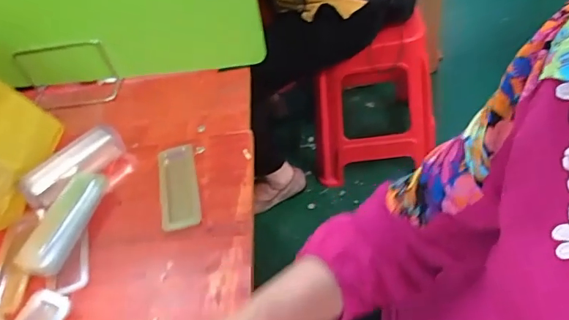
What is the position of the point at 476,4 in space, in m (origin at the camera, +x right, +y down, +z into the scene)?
(0.933, -0.759, 2.216)

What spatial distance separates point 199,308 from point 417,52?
2.854ft

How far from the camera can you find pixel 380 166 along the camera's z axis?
1389mm

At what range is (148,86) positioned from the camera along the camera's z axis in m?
0.762

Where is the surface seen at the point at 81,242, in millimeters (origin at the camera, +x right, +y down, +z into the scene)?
(-237, 96, 536)

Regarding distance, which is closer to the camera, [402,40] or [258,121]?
[402,40]

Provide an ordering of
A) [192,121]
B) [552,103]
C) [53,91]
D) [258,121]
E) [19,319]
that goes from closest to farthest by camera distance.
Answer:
1. [552,103]
2. [19,319]
3. [192,121]
4. [53,91]
5. [258,121]

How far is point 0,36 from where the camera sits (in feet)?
2.216

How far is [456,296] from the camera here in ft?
1.343

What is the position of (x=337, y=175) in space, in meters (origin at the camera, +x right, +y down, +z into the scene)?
(0.163, 0.047, 1.390)

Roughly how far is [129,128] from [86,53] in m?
0.148

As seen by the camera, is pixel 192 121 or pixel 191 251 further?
pixel 192 121

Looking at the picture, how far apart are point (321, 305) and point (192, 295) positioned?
0.161 m

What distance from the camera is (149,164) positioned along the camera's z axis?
0.638m

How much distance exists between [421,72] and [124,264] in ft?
2.957

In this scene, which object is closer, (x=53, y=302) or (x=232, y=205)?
(x=53, y=302)

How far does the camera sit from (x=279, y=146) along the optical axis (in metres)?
1.740

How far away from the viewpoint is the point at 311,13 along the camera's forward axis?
1.003 m

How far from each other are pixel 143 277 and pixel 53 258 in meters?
0.106

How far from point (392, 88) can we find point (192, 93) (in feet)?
3.380

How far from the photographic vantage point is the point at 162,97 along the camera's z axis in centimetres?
74.2

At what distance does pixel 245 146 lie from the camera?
629 mm

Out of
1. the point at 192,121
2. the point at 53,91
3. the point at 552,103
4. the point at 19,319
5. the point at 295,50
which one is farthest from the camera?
the point at 295,50
